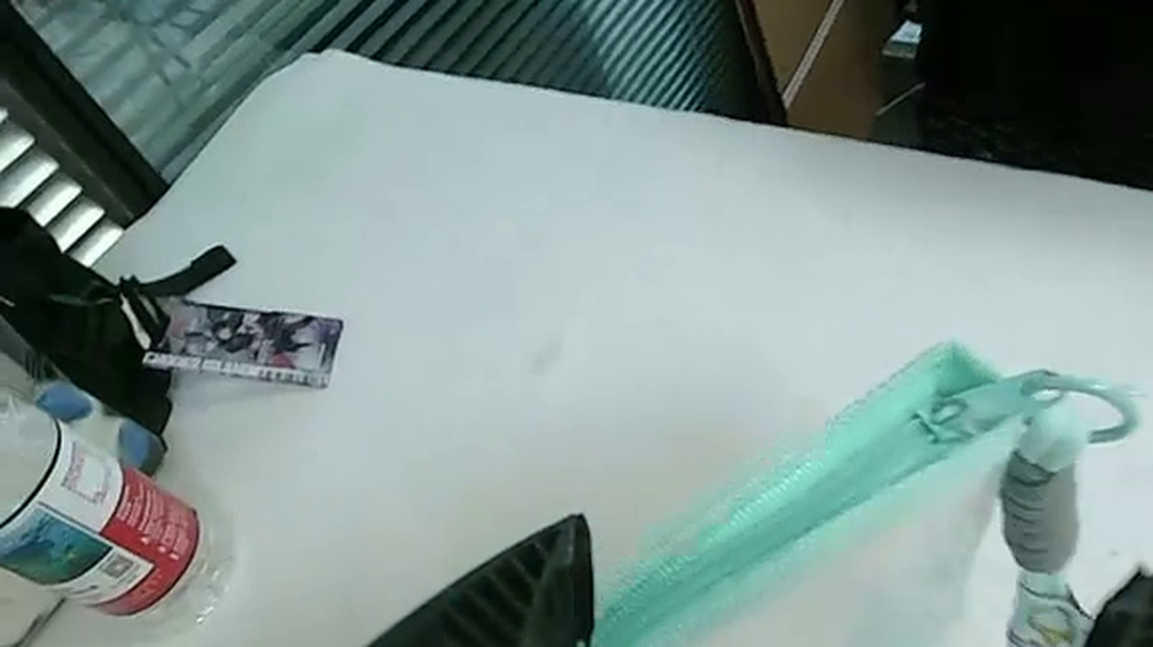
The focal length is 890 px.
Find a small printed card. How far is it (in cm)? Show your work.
Position in the image: (239, 342)
Opposite edges: (164, 332), (336, 353)
Size in the image = sqrt((336 - 164)**2 + (353 - 332)**2) = 173 px
Actual size ~ 10.8 cm
Distance = focal length * actual size / size in the image = 890 * 10.8 / 173 = 55.6 cm
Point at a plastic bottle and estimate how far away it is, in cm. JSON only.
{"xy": [90, 517], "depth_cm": 38.4}
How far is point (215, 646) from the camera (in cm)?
44.2
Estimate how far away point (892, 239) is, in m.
0.484
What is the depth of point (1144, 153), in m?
0.589
